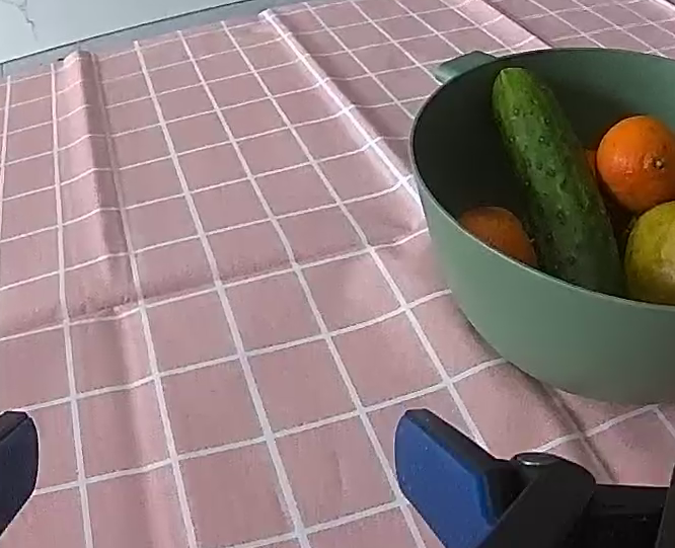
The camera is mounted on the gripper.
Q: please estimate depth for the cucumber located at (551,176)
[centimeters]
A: Around 32.0 cm
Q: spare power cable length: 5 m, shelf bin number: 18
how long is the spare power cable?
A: The spare power cable is 5 m long.
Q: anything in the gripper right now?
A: No, the gripper is open and isn't holding anything.
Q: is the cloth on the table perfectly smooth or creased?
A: creased, with a few raised folds
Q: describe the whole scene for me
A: A green bowl holding a cucumber, orange fruits and a yellow-green fruit sits on the right. It rests on a pink cloth with a white grid pattern, with a pale surface visible at the top left. Two dark gripper fingers with blue parts show at the bottom of the view.
